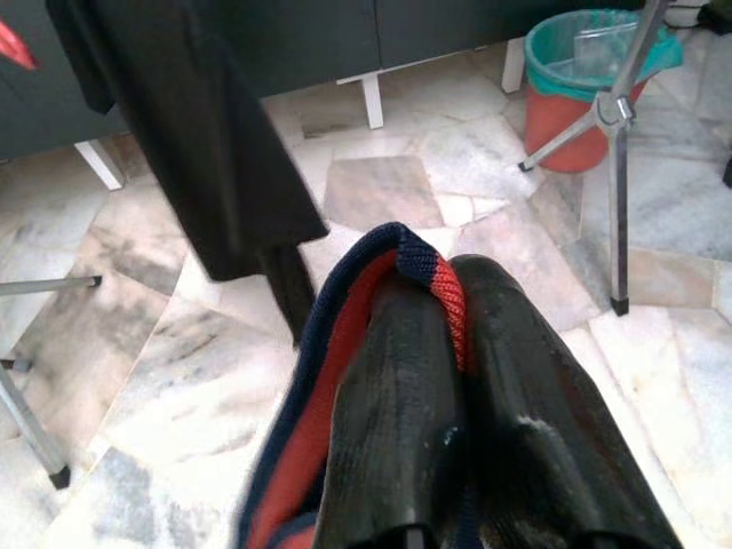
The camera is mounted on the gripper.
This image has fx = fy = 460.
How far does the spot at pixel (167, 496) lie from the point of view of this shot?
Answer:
0.802 metres
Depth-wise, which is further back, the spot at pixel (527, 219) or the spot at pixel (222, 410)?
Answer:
the spot at pixel (527, 219)
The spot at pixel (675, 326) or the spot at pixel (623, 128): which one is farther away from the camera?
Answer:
the spot at pixel (675, 326)
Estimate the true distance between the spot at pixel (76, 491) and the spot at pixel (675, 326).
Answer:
1.126 metres
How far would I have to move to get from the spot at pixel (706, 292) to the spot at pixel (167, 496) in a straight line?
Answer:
1.053 metres
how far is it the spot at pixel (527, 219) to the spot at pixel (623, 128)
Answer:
0.325 metres
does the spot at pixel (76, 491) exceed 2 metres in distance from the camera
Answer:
no
